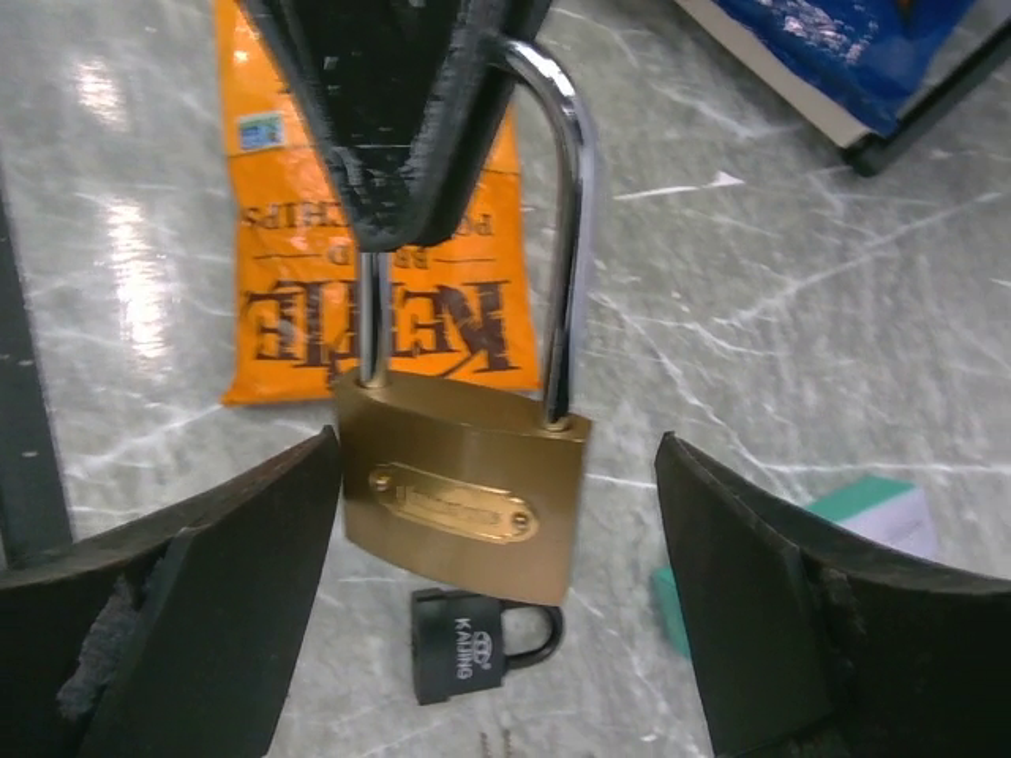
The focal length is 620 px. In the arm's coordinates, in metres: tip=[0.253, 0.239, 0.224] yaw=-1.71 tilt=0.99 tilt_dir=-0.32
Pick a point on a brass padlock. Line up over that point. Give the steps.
Brass padlock: at (462, 472)
Spot straight below the gripper: (495, 452)
Error right in the picture ~ -0.012 m
Error up in the picture ~ -0.004 m
Picture right, in the arm's axes = (cos(yaw), sin(yaw)) = (cos(-1.71), sin(-1.71)) = (-0.139, -0.990)
Picture up, in the arm's axes = (-sin(yaw), cos(yaw)) = (0.990, -0.139)
Move = error right * picture right + error up * picture up = -0.012 * (-0.139, -0.990) + (-0.004) * (0.990, -0.139) = (-0.002, 0.012) m
Goal = tip + move = (0.253, 0.239) + (-0.002, 0.012) = (0.251, 0.251) m
Length of the move = sqrt((-0.002)**2 + 0.012**2) = 0.012 m
Lined up already (within 0.02 m)? 0.012 < 0.02, so yes
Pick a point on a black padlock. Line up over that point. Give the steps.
Black padlock: at (458, 640)
Spot straight below the gripper: (495, 452)
Error right in the picture ~ 0.025 m, after correcting for the viewing angle (in raw pixels, the point is left of the landing spot)
Error up in the picture ~ -0.106 m
Picture right, in the arm's axes = (cos(yaw), sin(yaw)) = (cos(-1.71), sin(-1.71)) = (-0.139, -0.990)
Picture up, in the arm's axes = (-sin(yaw), cos(yaw)) = (0.990, -0.139)
Move = error right * picture right + error up * picture up = 0.025 * (-0.139, -0.990) + (-0.106) * (0.990, -0.139) = (-0.108, -0.010) m
Goal = tip + move = (0.253, 0.239) + (-0.108, -0.010) = (0.145, 0.229) m
Length of the move = sqrt((-0.108)**2 + (-0.010)**2) = 0.108 m
Lined up already (within 0.02 m)? 0.108 >= 0.02, so no
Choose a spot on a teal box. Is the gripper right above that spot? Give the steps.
Teal box: at (886, 512)
Spot straight below the gripper: (495, 452)
Error right in the picture ~ 0.299 m
Error up in the picture ~ -0.045 m
Picture right, in the arm's axes = (cos(yaw), sin(yaw)) = (cos(-1.71), sin(-1.71)) = (-0.139, -0.990)
Picture up, in the arm's axes = (-sin(yaw), cos(yaw)) = (0.990, -0.139)
Move = error right * picture right + error up * picture up = 0.299 * (-0.139, -0.990) + (-0.045) * (0.990, -0.139) = (-0.086, -0.290) m
Goal = tip + move = (0.253, 0.239) + (-0.086, -0.290) = (0.167, -0.051) m
Length of the move = sqrt((-0.086)**2 + (-0.290)**2) = 0.302 m
Lined up (within 0.02 m)? 0.302 >= 0.02, so no
